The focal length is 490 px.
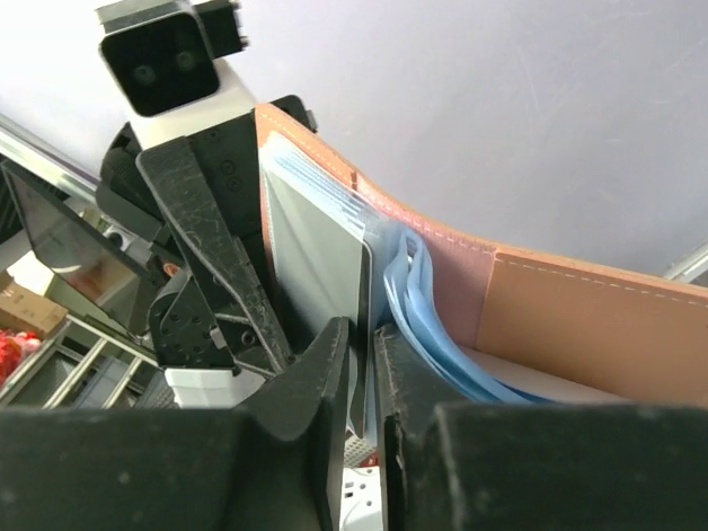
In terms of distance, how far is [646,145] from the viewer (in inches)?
22.37

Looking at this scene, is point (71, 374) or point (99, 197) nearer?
point (99, 197)

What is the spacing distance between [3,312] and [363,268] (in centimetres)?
426.7

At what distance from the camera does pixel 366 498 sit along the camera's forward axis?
425 mm

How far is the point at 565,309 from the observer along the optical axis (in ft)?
0.43

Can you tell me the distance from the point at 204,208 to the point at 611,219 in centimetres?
58.7

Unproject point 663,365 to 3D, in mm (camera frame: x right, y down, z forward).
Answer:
(85, 27, 129)

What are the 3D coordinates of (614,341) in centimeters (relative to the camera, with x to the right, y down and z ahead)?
(7.1, 2.1, 13.0)

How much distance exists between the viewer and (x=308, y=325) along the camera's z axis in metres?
0.17

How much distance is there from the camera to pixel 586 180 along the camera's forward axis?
60.0 centimetres

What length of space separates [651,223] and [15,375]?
399.8 cm

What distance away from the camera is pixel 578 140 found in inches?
22.58

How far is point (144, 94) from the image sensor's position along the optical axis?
0.686 feet

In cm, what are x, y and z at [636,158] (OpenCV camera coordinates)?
(34.2, -13.0, 57.7)

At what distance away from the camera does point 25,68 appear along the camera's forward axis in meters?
0.59

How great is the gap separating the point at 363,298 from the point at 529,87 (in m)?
0.50

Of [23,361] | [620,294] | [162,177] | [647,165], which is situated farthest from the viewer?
[23,361]

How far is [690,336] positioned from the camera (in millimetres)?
122

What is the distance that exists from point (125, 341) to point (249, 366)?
426.5 centimetres

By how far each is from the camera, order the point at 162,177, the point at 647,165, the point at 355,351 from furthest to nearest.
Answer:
the point at 647,165
the point at 162,177
the point at 355,351

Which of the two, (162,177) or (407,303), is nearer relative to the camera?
(407,303)

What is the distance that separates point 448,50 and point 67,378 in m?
4.07
